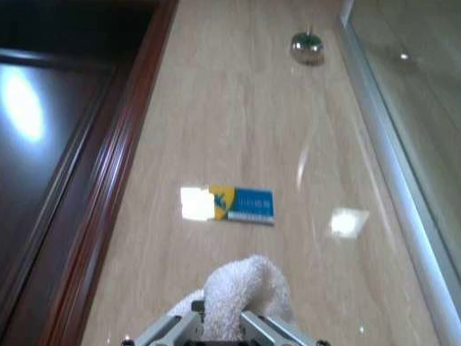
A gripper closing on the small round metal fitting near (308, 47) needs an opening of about 86 millimeters.
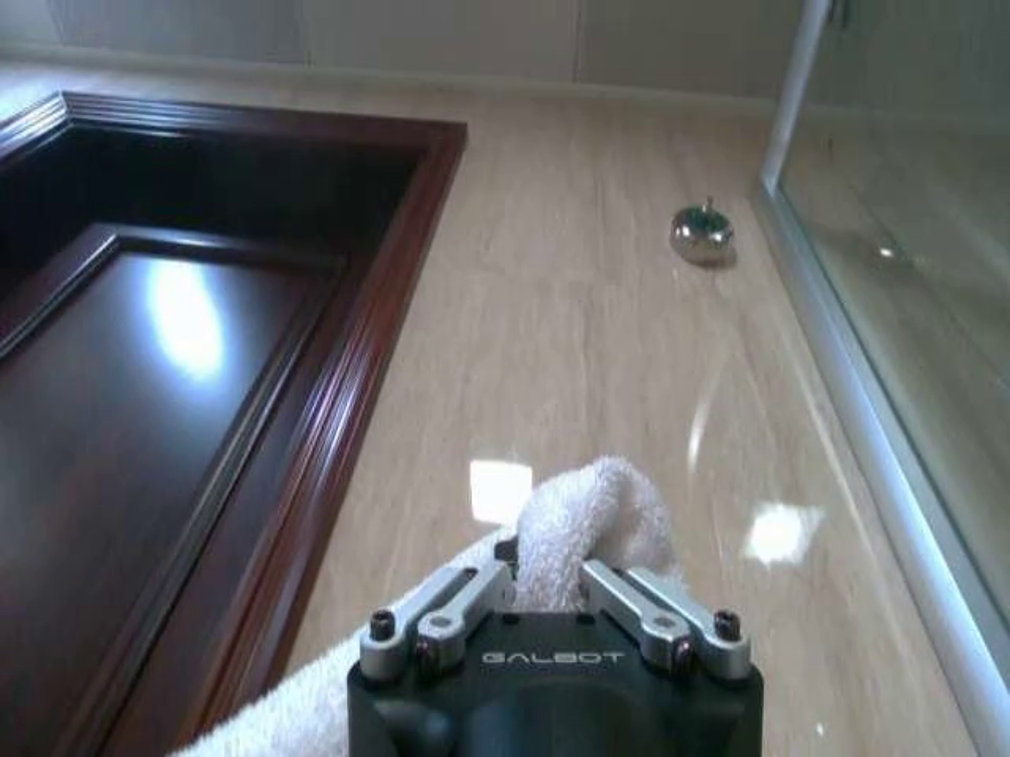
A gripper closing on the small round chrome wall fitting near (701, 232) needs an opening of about 88 millimeters.
